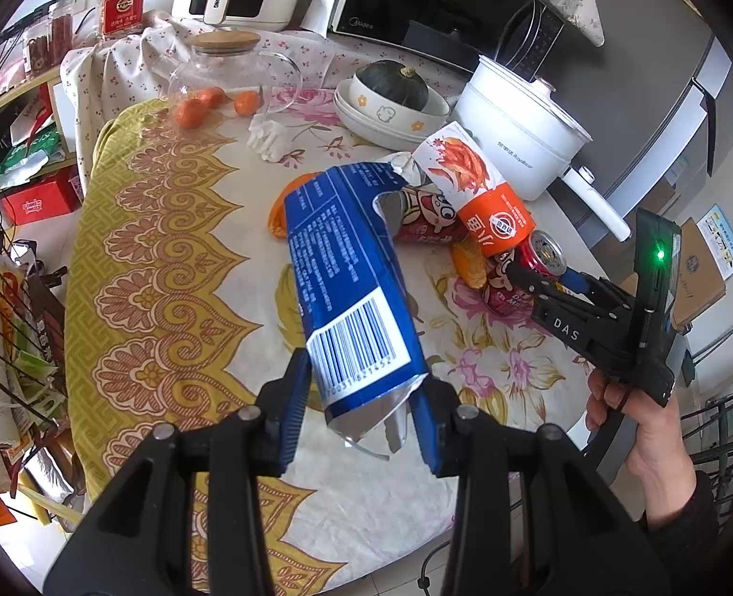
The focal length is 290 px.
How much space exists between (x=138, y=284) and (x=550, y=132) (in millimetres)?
506

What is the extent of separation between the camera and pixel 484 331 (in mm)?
266

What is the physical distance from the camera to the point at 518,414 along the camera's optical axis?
0.231 m

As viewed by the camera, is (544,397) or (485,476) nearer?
(485,476)

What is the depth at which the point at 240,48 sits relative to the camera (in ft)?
0.668

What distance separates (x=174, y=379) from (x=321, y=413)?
0.334 ft

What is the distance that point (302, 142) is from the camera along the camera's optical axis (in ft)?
1.056

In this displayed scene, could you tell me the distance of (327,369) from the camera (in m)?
0.109

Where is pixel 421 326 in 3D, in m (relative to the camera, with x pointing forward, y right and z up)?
(0.245, 0.046, -0.024)

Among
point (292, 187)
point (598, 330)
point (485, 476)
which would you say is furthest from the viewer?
point (292, 187)

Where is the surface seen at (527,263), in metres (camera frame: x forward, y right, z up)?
(0.223, 0.139, 0.029)

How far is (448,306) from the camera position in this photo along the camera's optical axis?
26.6cm

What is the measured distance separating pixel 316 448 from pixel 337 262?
126 mm

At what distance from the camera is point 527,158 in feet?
1.140

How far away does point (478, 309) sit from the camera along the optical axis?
278 millimetres

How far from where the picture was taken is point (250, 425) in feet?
0.238

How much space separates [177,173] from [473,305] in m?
0.335

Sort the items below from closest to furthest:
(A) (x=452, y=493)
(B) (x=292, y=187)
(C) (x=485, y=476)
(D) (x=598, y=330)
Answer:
(C) (x=485, y=476)
(D) (x=598, y=330)
(A) (x=452, y=493)
(B) (x=292, y=187)

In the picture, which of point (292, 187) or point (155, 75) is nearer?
point (292, 187)

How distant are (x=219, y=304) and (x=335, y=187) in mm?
123

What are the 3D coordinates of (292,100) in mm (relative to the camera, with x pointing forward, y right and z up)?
(369, -113, 306)

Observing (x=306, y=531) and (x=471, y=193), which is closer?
(x=306, y=531)

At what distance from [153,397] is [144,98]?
468 millimetres
